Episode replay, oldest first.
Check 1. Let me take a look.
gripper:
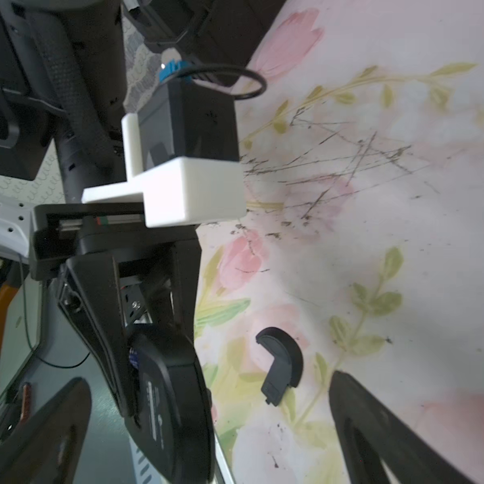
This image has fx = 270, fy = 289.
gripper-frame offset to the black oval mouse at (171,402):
1.4 centimeters to the left, 1.1 centimeters down, 0.4 centimeters forward
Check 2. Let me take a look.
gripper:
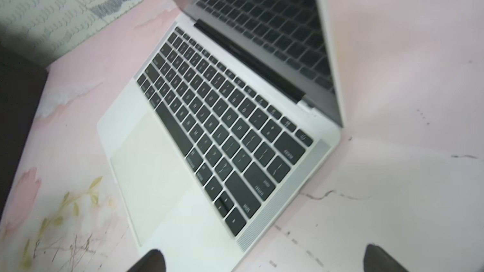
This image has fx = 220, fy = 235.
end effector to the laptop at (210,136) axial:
14.3 centimeters
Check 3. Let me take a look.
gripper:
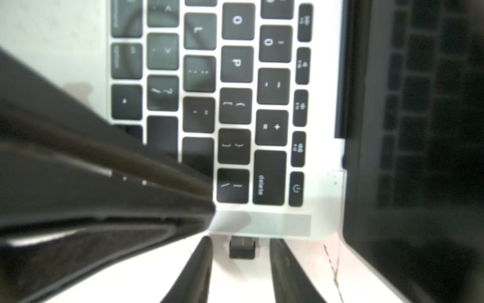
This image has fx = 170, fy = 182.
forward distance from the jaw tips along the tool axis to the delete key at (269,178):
0.9 centimeters
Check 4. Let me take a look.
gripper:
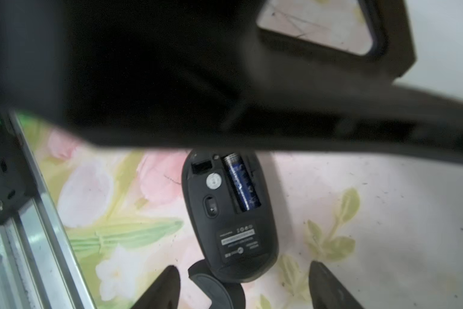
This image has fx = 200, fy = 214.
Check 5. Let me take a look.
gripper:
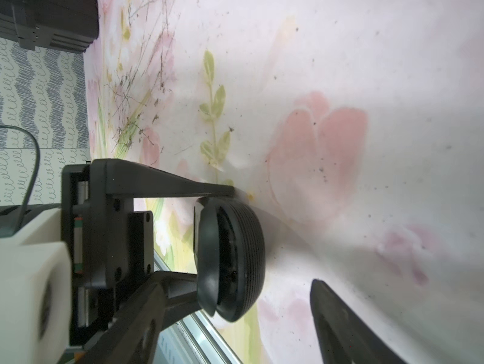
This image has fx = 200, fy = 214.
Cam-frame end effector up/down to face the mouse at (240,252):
Up
